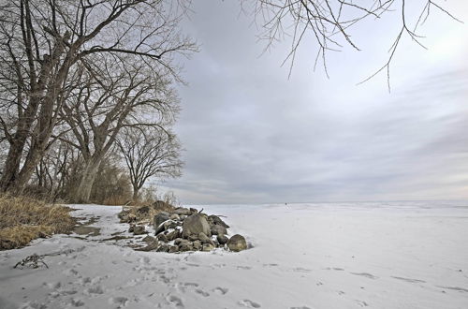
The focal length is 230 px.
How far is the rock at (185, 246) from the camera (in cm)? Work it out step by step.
Endpoints: (178, 246), (193, 246)
Actual span ≈ 34.1 cm
Span in pixels = 193 − 178 = 15 px
Distance = focal length × actual span ÷ span in pixels = 230 × 34.1 ÷ 15 = 522.9 cm
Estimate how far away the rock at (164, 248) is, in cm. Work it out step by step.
Endpoints: (156, 248), (169, 249)
Actual span ≈ 28.9 cm
Span in pixels = √((169 − 156)² + (249 − 248)²) = 13 px
Distance = focal length × actual span ÷ span in pixels = 230 × 28.9 ÷ 13 = 511.3 cm
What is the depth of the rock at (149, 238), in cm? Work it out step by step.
Endpoints: (141, 239), (156, 239)
Actual span ≈ 39.7 cm
Span in pixels = 156 − 141 = 15 px
Distance = focal length × actual span ÷ span in pixels = 230 × 39.7 ÷ 15 = 608.7 cm
